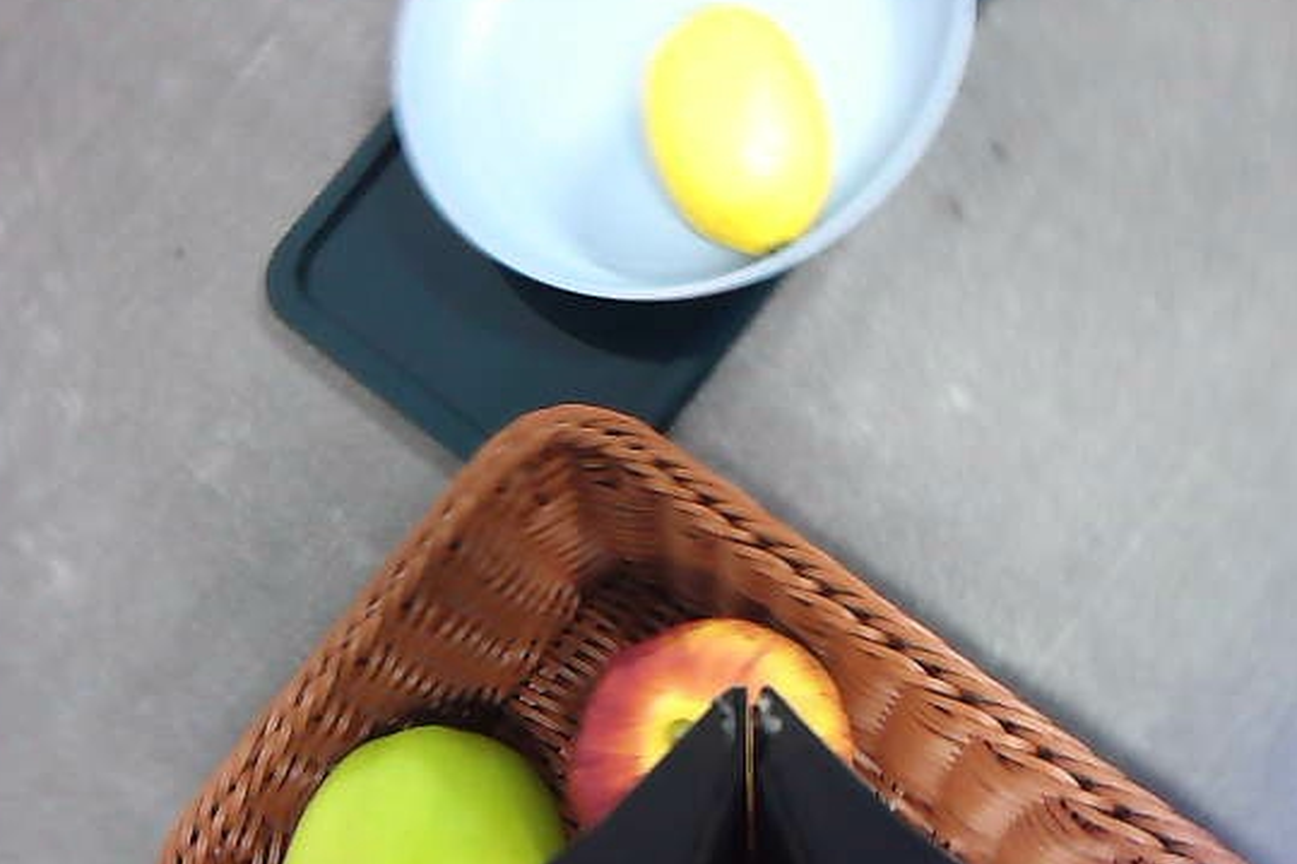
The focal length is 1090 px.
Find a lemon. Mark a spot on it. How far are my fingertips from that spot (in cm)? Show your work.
Where the fingertips would meet: pixel (749, 725), depth ≈ 13.3 cm
Lemon: pixel (739, 135), depth ≈ 33.7 cm
Ahead = object depth − fingertip depth = 33.7 − 13.3 = 20.4 cm
Right of the fingertips ≈ -0.3 cm
Down from the fingertips ≈ -14.0 cm
Straight-line distance = √(ahead² + right² + down²) = √(20.4² + (-0.3)² + (-14.0)²) = 24.7 cm
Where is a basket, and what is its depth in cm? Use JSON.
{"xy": [583, 537], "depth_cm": 35.3}
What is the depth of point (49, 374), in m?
0.443
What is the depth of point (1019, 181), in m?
0.374
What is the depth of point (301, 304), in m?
0.414
